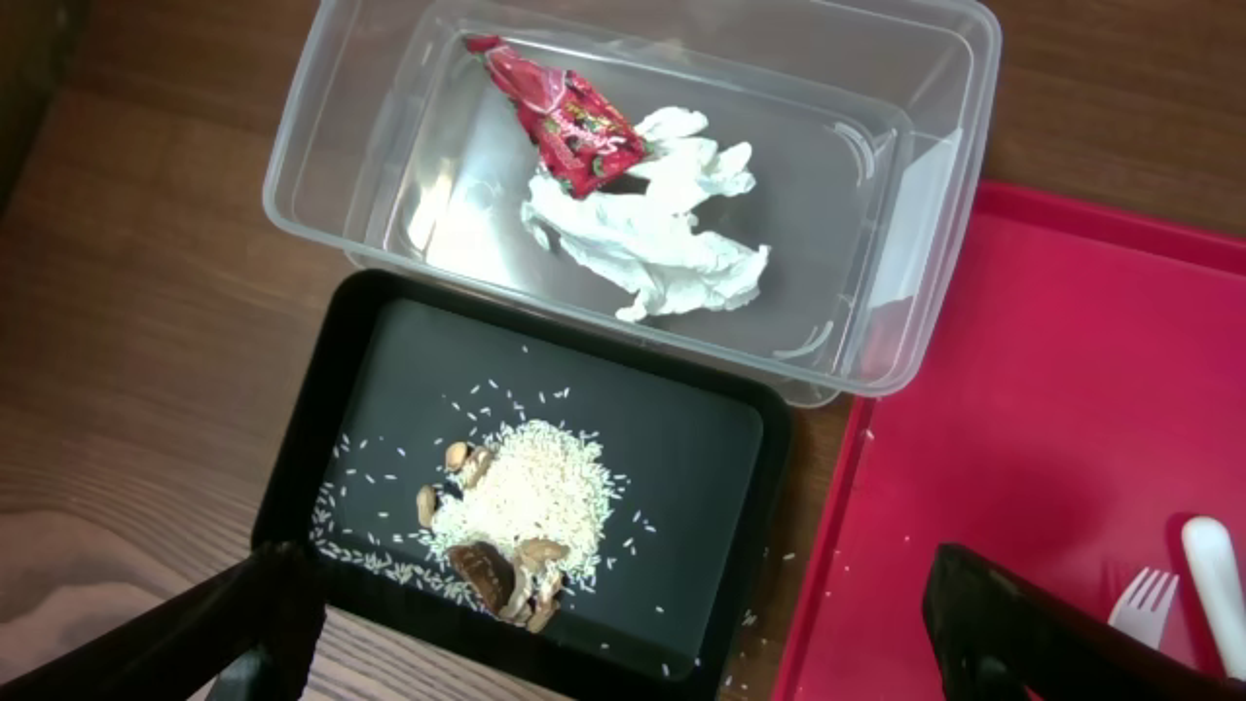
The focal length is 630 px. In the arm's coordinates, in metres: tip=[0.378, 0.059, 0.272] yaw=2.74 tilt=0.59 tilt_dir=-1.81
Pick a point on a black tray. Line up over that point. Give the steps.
Black tray: at (690, 425)
Going straight down, the gripper lands at: (673, 471)
Error right in the picture ≈ 0.009 m
Error up in the picture ≈ 0.027 m
Picture right, in the arm's axes = (cos(yaw), sin(yaw)) = (cos(2.74), sin(2.74)) = (-0.920, 0.391)
Picture up, in the arm's axes = (-sin(yaw), cos(yaw)) = (-0.391, -0.920)
Move = error right * picture right + error up * picture up = 0.009 * (-0.920, 0.391) + 0.027 * (-0.391, -0.920) = (-0.019, -0.021) m
New position = tip + move = (0.378, 0.059) + (-0.019, -0.021) = (0.359, 0.038) m
Distance to move = sqrt((-0.019)^2 + (-0.021)^2) = 0.028 m
Lined up before the move (within 0.02 m)? 0.028 >= 0.02, so no
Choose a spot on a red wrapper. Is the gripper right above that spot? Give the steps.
Red wrapper: at (586, 139)
Going straight down, the gripper lands at: (673, 471)
Error right in the picture ≈ -0.050 m
Error up in the picture ≈ 0.190 m
Picture right, in the arm's axes = (cos(yaw), sin(yaw)) = (cos(2.74), sin(2.74)) = (-0.920, 0.391)
Picture up, in the arm's axes = (-sin(yaw), cos(yaw)) = (-0.391, -0.920)
Move = error right * picture right + error up * picture up = -0.050 * (-0.920, 0.391) + 0.190 * (-0.391, -0.920) = (-0.028, -0.194) m
New position = tip + move = (0.378, 0.059) + (-0.028, -0.194) = (0.350, -0.135) m
Distance to move = sqrt((-0.028)^2 + (-0.194)^2) = 0.196 m
Lined up (within 0.02 m)? 0.196 >= 0.02, so no
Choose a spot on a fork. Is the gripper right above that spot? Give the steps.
Fork: at (1139, 612)
Going straight down, the gripper lands at: (673, 471)
Error right in the picture ≈ 0.248 m
Error up in the picture ≈ -0.070 m
Picture right, in the arm's axes = (cos(yaw), sin(yaw)) = (cos(2.74), sin(2.74)) = (-0.920, 0.391)
Picture up, in the arm's axes = (-sin(yaw), cos(yaw)) = (-0.391, -0.920)
Move = error right * picture right + error up * picture up = 0.248 * (-0.920, 0.391) + (-0.070) * (-0.391, -0.920) = (-0.201, 0.161) m
New position = tip + move = (0.378, 0.059) + (-0.201, 0.161) = (0.177, 0.220) m
Distance to move = sqrt((-0.201)^2 + 0.161^2) = 0.258 m
Lined up (within 0.02 m)? 0.258 >= 0.02, so no
